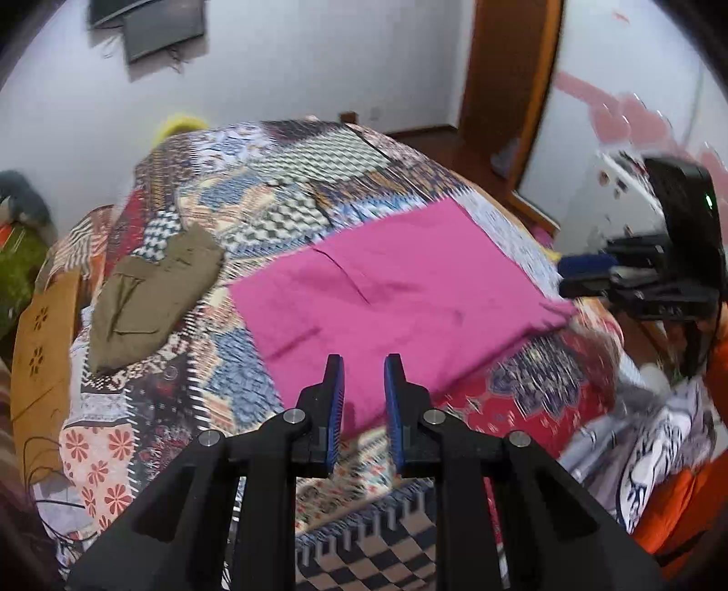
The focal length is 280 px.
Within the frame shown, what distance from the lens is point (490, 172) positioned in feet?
5.569

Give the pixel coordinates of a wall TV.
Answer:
(159, 27)

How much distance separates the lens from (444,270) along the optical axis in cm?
31.0

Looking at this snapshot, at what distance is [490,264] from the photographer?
13.34 inches

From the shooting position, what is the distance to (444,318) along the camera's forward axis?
0.746 ft

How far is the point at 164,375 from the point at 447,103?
261.0 centimetres

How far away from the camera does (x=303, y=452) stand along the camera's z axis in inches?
2.55

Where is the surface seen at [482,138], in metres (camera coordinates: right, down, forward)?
(0.958, -1.261, 1.895)

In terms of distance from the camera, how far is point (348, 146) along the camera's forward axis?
1.900 feet

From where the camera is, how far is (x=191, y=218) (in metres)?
0.427

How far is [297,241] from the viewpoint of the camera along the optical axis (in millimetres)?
357

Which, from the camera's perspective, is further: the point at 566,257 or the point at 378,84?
the point at 378,84

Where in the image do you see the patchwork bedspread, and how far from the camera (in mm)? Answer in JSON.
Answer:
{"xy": [282, 182], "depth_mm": 454}

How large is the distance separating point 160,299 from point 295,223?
22.1 cm

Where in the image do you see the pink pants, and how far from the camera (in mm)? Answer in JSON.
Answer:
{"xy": [391, 291], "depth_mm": 258}

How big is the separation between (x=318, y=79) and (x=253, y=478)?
1799 mm

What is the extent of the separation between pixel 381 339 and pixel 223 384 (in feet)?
0.475

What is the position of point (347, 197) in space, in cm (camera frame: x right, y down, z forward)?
(-2.9, -15.7, 44.4)

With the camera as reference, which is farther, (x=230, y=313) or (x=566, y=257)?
(x=230, y=313)

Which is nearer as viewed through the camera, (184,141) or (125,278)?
(125,278)
